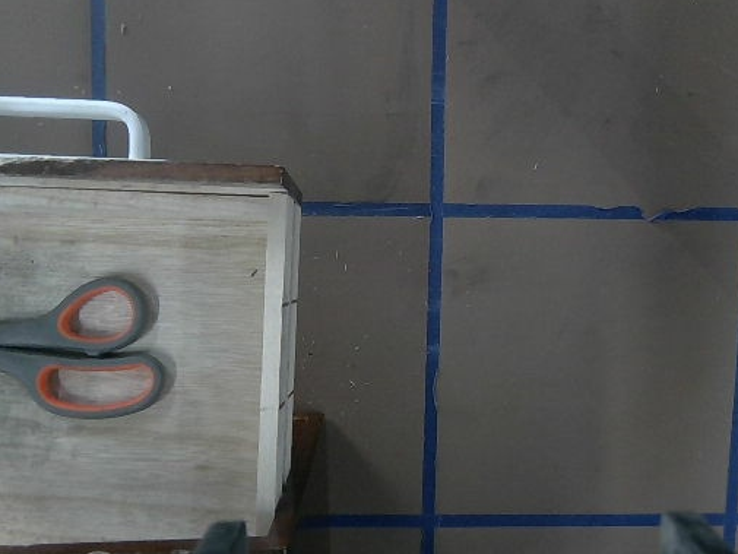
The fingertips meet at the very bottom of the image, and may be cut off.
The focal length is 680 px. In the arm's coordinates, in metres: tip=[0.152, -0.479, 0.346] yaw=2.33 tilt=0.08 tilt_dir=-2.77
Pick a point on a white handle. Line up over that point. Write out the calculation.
White handle: at (60, 108)
Spot straight below the gripper: (402, 344)
Offset right in the image ≈ -0.179 m
Offset up in the image ≈ 0.146 m
Image right, in the arm's axes = (cos(yaw), sin(yaw)) = (cos(2.33), sin(2.33)) = (-0.688, 0.725)
Image up, in the arm's axes = (-sin(yaw), cos(yaw)) = (-0.725, -0.688)
Move = offset right × image right + offset up × image up = -0.179 × (-0.688, 0.725) + 0.146 × (-0.725, -0.688) = (0.017, -0.230) m
Goal = tip + move = (0.152, -0.479) + (0.017, -0.230) = (0.169, -0.709) m
Length of the move = √(0.017² + (-0.230)²) = 0.231 m
Lined up already (within 0.02 m)? 0.231 ≥ 0.02, so no
